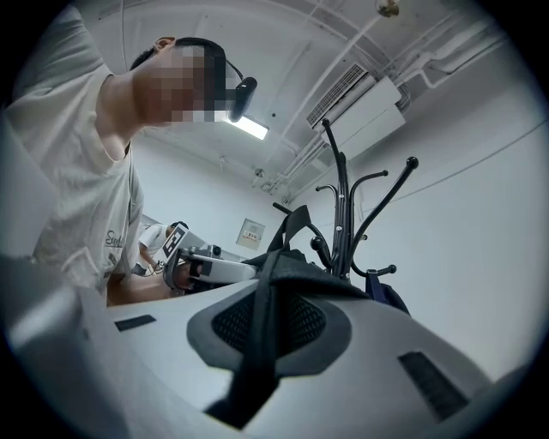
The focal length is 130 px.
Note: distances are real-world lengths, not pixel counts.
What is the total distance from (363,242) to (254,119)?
1.848m

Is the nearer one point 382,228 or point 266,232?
point 382,228

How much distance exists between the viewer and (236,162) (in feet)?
7.991

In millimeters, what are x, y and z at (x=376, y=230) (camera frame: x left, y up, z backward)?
(-954, -132, -1042)

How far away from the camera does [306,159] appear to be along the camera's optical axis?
6.445ft

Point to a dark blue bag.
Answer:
[390,300]

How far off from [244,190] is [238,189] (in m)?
0.115

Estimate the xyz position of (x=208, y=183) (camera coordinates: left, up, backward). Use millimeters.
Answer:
(1341, 666, -2381)

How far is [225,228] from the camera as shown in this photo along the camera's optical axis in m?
2.337

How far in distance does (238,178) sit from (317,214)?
181.4 centimetres

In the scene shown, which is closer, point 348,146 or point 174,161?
point 348,146

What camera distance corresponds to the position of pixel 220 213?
7.732ft

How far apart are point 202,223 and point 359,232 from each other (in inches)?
96.49

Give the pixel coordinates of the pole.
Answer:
(340,198)

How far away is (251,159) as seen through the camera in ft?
7.760

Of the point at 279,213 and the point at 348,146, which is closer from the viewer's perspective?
the point at 348,146

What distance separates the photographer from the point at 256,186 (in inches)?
112.83

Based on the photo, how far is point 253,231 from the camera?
257.2 cm

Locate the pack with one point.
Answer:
[292,262]

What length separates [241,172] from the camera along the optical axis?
261.7cm
